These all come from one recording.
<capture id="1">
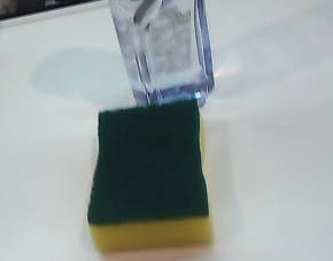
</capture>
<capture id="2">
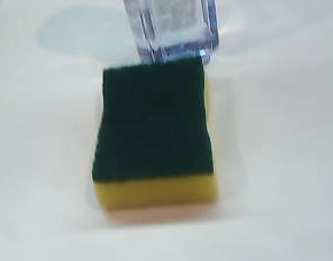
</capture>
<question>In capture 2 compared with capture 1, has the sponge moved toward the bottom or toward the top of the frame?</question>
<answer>toward the top</answer>
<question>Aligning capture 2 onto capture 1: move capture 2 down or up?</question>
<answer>down</answer>
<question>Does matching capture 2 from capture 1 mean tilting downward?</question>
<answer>yes</answer>
